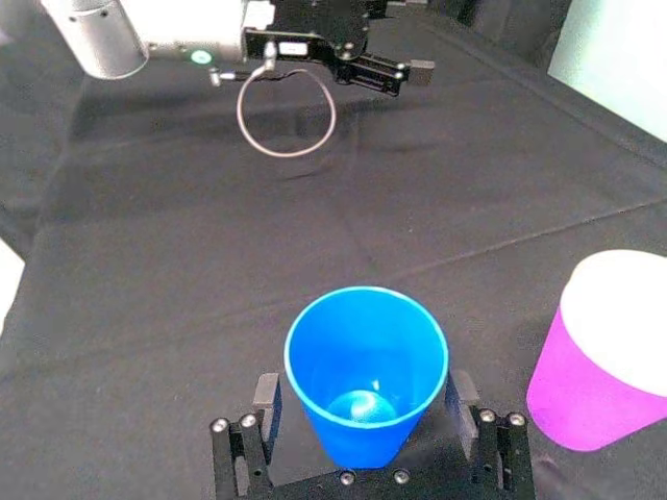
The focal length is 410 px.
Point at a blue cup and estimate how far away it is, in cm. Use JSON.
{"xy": [367, 354], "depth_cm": 21.3}
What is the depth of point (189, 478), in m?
0.206
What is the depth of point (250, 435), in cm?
14.6
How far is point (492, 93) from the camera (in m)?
0.505
